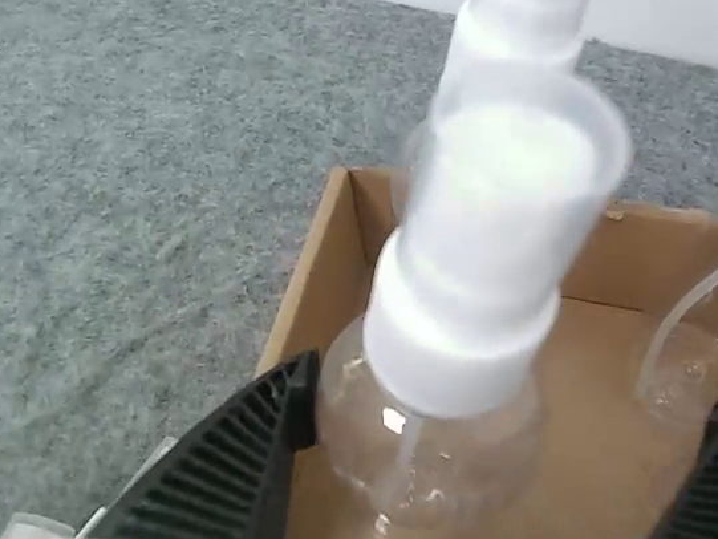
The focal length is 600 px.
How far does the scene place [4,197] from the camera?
0.286 metres

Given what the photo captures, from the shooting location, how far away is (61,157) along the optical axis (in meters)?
0.299

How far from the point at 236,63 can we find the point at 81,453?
20.7 cm

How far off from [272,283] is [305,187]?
2.06 inches

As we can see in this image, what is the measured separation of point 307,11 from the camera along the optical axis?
1.115 feet

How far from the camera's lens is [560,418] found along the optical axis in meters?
0.219

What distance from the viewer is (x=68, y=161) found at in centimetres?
29.8

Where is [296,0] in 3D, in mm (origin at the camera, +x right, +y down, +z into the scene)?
(-36, -155, 344)

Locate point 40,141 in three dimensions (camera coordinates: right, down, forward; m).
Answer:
(-0.158, -0.064, 0.304)

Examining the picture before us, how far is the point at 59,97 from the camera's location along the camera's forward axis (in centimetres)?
31.9

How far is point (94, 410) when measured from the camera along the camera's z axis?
0.234 metres

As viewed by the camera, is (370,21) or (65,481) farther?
(370,21)

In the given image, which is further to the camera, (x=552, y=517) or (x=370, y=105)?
(x=370, y=105)

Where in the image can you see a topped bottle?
(420, 460)

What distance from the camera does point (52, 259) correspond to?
0.269m

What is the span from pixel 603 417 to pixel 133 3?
13.05 inches

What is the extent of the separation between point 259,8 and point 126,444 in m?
0.245
